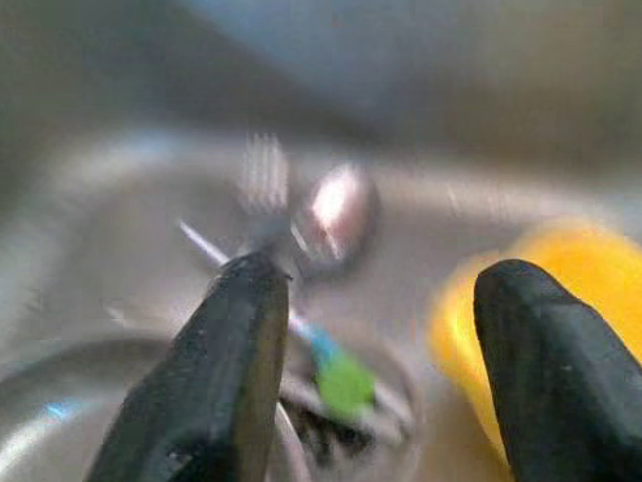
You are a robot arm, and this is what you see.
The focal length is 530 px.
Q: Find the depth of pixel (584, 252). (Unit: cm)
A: 23.3 centimetres.
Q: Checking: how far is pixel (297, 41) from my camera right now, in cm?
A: 26.1 centimetres.
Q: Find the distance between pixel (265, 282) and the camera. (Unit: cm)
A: 8.3 centimetres.
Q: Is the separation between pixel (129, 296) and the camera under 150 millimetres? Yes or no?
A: No.
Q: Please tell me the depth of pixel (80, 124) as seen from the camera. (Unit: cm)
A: 29.0 centimetres.
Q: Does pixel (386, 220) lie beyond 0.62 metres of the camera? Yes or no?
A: No.
